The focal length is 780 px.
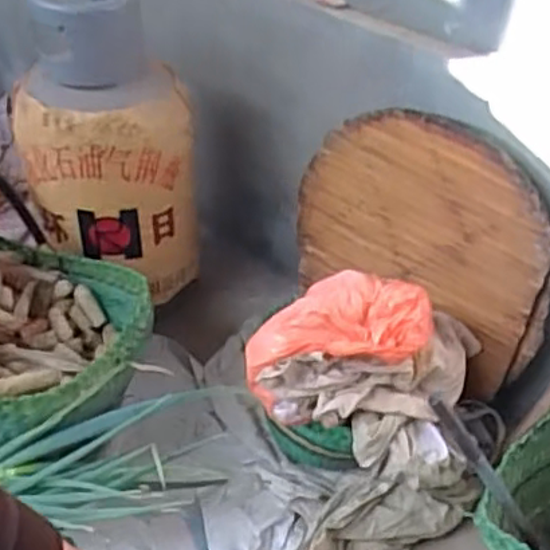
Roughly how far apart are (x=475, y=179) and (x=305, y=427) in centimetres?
50.5

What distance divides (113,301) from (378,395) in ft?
1.842

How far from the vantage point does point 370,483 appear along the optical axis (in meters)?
1.320

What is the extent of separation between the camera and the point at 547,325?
137.3 cm

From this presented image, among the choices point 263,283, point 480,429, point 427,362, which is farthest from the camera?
point 263,283

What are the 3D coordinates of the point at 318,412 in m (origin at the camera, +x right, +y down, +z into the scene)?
(0.069, 0.219, 1.229)

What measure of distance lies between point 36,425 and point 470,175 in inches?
31.53

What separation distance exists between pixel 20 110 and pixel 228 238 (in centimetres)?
52.5

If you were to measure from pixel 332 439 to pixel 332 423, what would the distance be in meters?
0.123

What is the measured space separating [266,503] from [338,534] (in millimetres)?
143

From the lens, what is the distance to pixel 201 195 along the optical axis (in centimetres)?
184.0

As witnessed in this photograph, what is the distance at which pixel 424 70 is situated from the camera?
52.24 inches

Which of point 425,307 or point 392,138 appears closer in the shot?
point 425,307

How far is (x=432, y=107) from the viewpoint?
1.385 meters

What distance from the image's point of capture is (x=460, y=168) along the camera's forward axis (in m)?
1.314

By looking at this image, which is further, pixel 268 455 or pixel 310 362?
pixel 268 455

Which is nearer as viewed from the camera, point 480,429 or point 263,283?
point 480,429

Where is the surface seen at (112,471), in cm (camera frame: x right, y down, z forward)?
(-24.1, 29.2, 115.6)

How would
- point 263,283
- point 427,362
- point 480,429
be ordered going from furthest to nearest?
point 263,283, point 480,429, point 427,362

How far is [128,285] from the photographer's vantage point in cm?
148.1

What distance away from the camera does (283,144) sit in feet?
5.495

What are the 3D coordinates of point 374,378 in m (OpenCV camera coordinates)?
(0.157, 0.163, 1.210)

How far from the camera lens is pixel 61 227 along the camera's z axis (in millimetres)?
1603
